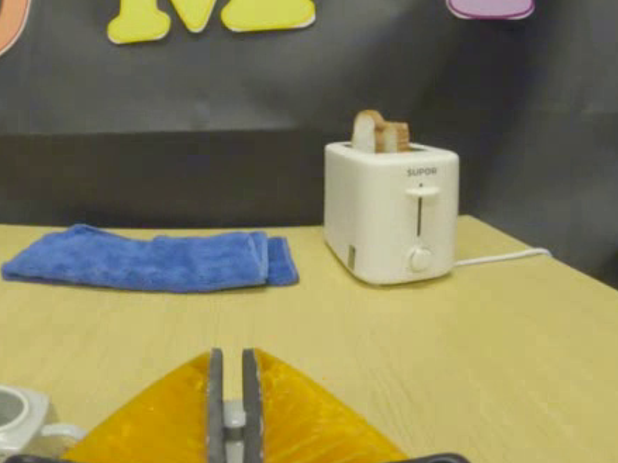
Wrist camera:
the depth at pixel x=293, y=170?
It's about 73 cm away.
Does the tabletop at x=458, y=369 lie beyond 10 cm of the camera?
Yep
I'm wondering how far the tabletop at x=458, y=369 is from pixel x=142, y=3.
Around 75 cm, point to point.
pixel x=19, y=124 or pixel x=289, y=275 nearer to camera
Pixel x=289, y=275 is closer.
